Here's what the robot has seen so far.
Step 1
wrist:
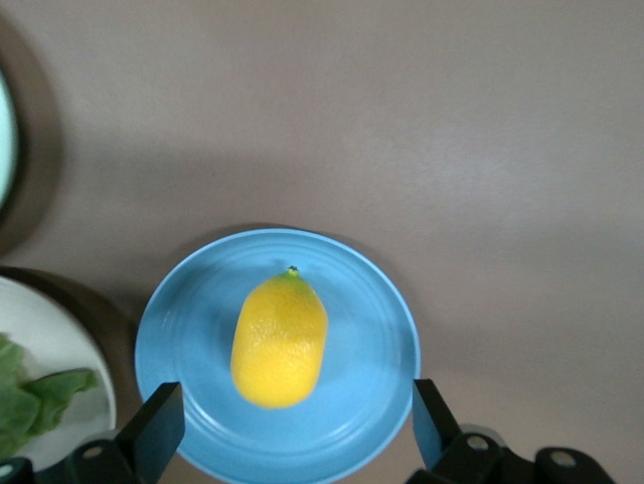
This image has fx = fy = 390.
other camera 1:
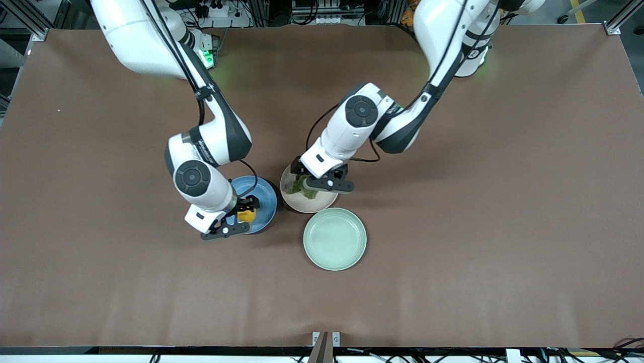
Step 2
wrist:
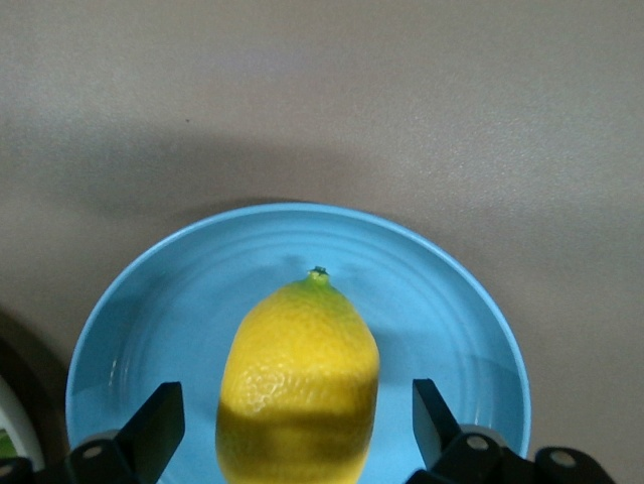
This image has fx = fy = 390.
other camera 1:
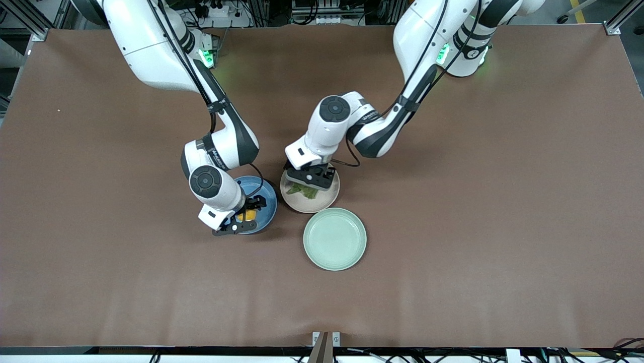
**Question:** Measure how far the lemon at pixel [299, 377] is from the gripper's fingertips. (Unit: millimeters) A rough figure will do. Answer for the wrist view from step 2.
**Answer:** 45 mm

